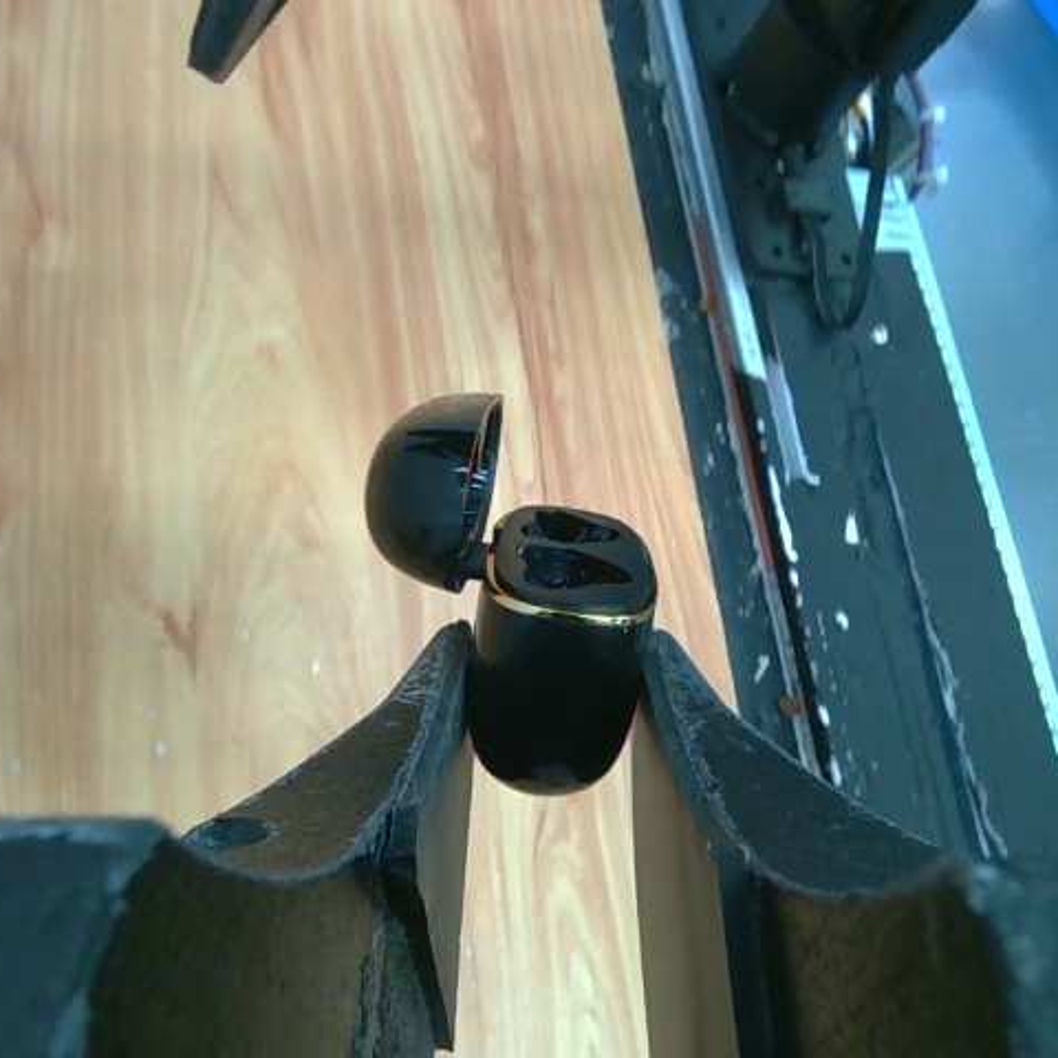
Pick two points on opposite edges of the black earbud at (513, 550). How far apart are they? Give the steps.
Actual size ≈ 5.1 cm
Endpoints: (441, 400), (614, 760)
Apparent size = √((614 − 441)² + (760 − 400)²) = 399 px
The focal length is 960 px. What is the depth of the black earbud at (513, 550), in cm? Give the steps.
Distance from the camera = focal length × actual size ÷ apparent size = 960 × 5.1 ÷ 399 = 12.3 cm
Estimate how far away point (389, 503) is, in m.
0.116
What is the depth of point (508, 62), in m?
0.445
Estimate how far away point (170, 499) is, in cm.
32.6
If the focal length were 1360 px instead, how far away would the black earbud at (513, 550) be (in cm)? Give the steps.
Distance from the camera = focal length × actual size ÷ apparent size = 1360 × 5.1 ÷ 399 = 17.4 cm
